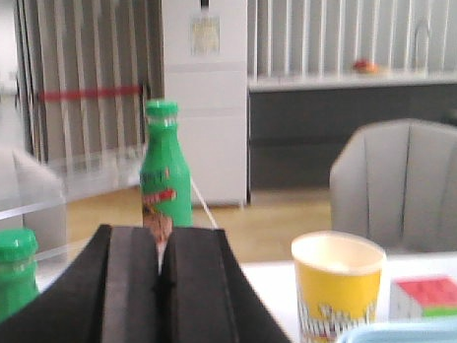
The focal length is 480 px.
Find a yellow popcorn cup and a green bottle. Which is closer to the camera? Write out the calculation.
Yellow popcorn cup: pixel (353, 272), depth: about 60.8 cm
Green bottle: pixel (11, 247), depth: about 41.1 cm
Depths: 41.1 < 60.8
Closer: green bottle
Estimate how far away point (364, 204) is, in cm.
177.7
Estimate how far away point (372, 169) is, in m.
1.772
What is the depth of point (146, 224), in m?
0.620
